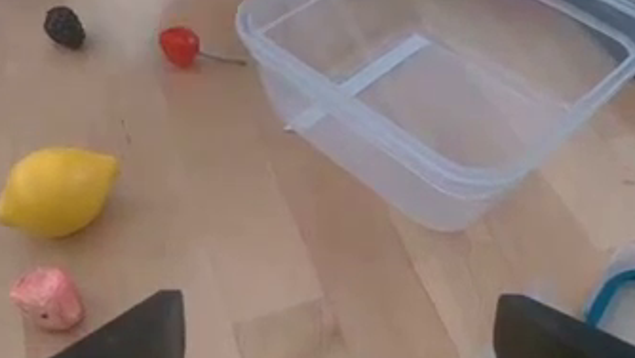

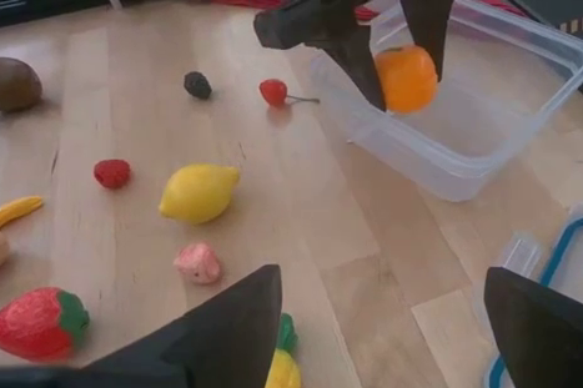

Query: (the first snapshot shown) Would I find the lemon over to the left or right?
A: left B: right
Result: A
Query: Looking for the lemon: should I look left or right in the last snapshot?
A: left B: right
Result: A
